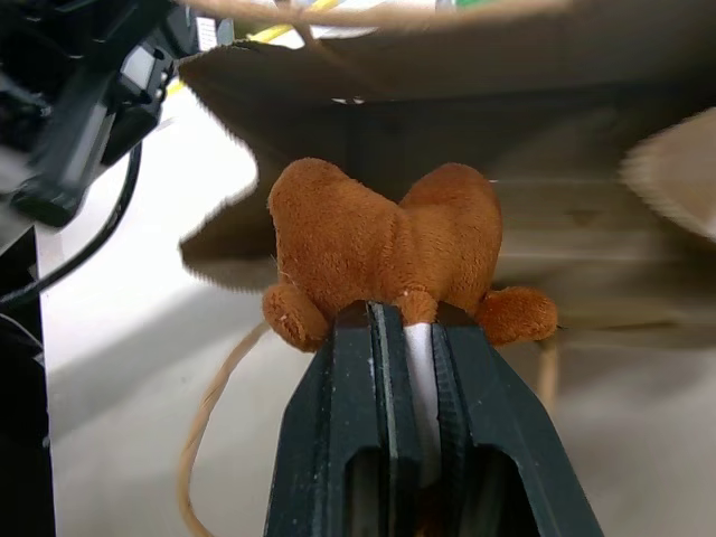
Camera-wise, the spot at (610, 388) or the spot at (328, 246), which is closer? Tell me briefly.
It looks like the spot at (328, 246) is nearer.
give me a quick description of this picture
A dark gripper holds a fuzzy brown plush toy in front of an open brown paper or cardboard container with cord handles, on a whitish surface with part of another dark device at the upper left.
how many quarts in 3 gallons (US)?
3 US gallons is 12 quarts.
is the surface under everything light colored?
Yes, the surface is white or light grey.
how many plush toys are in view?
Just one
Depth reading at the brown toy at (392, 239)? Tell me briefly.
Around 103 mm.
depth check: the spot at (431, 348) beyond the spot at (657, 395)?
No.
